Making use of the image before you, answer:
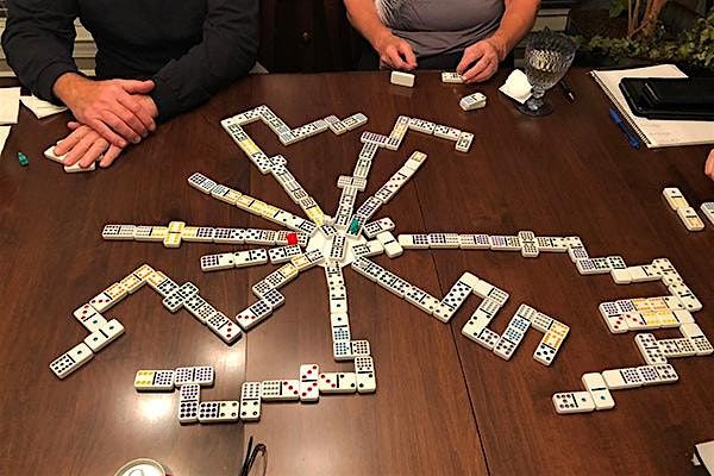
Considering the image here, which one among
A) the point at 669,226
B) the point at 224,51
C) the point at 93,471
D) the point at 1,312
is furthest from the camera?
the point at 224,51

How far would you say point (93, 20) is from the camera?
1720 mm

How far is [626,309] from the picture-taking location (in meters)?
1.15

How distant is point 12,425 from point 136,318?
9.6 inches

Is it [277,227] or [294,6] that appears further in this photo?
[294,6]

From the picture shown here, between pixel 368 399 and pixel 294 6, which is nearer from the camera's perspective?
pixel 368 399

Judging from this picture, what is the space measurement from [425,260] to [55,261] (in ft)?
2.25

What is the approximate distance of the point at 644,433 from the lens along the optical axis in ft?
3.22

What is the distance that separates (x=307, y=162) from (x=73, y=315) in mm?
581

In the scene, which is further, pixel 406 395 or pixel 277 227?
pixel 277 227

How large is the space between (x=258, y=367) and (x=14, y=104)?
993 mm

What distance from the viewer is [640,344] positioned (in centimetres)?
110

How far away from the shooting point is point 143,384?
101 centimetres

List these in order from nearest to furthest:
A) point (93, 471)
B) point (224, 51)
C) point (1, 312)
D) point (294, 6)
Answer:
point (93, 471)
point (1, 312)
point (224, 51)
point (294, 6)

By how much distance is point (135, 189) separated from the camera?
1.36m

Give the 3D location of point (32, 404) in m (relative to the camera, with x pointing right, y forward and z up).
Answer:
(-0.49, 0.99, -0.25)

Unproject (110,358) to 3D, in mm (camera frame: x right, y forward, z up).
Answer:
(-400, 1051, -195)

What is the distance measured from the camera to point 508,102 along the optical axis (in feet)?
5.39

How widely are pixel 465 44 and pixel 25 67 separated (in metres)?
1.23

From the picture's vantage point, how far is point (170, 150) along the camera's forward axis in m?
1.46

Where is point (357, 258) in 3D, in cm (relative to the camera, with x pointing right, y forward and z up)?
(0, 123, -4)

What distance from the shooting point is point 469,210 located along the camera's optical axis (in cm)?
134

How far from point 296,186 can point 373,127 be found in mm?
282
